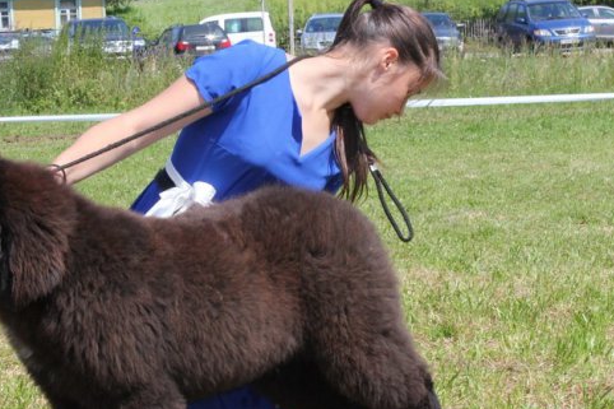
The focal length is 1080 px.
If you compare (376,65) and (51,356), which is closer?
(51,356)

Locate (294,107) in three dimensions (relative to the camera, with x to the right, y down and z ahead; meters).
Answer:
(-0.04, -0.35, 3.97)

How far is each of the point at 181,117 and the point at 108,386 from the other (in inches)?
41.5

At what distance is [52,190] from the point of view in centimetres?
314

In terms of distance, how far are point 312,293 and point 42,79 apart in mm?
17727

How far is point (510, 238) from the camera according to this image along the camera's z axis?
7875mm

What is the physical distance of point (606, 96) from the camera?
17.0 metres

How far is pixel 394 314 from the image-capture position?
3.57 metres

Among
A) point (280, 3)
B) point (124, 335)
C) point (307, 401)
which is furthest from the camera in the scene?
point (280, 3)

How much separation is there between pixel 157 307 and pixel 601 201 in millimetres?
6938

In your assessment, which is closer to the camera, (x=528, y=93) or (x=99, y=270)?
(x=99, y=270)

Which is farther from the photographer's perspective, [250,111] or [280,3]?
[280,3]

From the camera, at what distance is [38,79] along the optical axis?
20255 millimetres

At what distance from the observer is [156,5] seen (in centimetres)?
6524

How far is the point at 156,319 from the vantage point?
3212mm

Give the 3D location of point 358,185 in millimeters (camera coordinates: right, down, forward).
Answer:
(197, -73, 4141)

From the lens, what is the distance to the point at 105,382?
3.15m

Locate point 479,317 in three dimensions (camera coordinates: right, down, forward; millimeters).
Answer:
(926, 609, 5810)

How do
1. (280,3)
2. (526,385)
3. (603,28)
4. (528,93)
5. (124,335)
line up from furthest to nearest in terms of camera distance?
(280,3)
(603,28)
(528,93)
(526,385)
(124,335)

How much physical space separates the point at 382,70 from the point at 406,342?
101 centimetres

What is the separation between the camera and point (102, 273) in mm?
3156

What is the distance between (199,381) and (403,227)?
556 centimetres

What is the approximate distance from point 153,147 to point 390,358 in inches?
473
